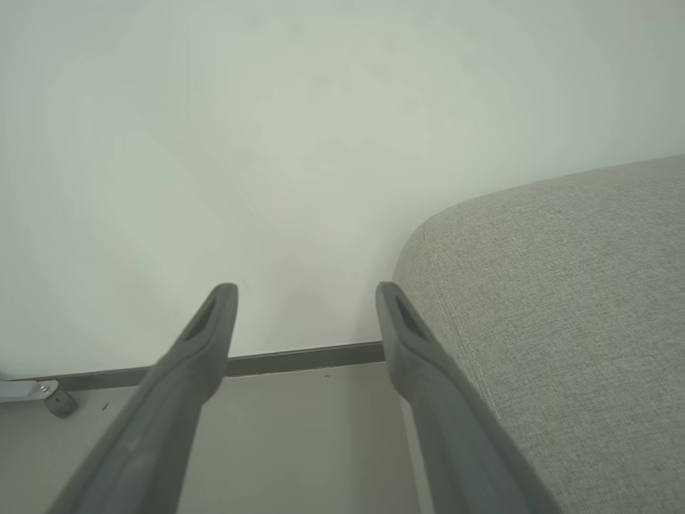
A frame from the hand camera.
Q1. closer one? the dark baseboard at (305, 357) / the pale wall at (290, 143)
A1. the pale wall

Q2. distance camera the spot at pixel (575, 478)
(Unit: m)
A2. around 0.145 m

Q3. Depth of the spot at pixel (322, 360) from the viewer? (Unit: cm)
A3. around 62.7 cm

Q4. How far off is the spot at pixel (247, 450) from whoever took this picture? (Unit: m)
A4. around 0.534 m

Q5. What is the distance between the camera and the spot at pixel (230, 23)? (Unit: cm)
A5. around 35.5 cm

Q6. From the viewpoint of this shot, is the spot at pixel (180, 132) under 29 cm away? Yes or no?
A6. no

